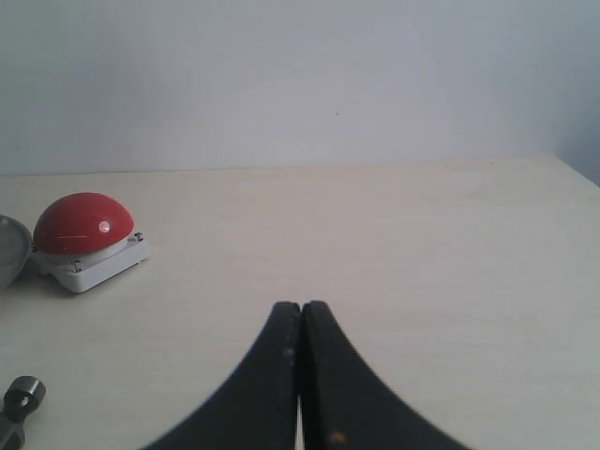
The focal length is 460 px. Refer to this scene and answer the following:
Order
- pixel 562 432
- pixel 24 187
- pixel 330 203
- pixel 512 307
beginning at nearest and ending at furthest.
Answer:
pixel 562 432, pixel 512 307, pixel 330 203, pixel 24 187

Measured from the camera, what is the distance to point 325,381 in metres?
0.080

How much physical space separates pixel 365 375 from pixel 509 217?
1.755 ft

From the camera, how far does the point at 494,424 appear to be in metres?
0.317

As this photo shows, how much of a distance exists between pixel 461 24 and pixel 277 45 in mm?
242

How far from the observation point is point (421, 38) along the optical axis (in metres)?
0.614

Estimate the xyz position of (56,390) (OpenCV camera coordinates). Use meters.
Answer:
(-0.179, 0.136, 0.346)

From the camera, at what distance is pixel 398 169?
0.690m

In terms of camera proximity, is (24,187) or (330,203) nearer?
(330,203)

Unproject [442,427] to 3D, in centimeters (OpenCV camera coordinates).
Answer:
(9.8, 14.9, 31.5)

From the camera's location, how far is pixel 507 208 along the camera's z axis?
0.580 meters

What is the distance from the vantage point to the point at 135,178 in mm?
677

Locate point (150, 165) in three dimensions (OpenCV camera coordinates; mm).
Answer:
(-221, -63, 693)

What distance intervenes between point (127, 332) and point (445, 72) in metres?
0.515

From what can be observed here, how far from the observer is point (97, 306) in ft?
1.409

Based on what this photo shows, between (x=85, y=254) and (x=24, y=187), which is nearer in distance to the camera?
(x=85, y=254)

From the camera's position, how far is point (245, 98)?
2.117ft

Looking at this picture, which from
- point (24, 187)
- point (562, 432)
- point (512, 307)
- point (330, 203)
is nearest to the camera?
point (562, 432)

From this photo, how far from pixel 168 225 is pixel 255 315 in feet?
0.656

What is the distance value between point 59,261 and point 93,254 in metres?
0.031

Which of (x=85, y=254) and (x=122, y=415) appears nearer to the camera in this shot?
(x=122, y=415)

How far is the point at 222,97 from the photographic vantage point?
0.644 metres

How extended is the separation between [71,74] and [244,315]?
424mm
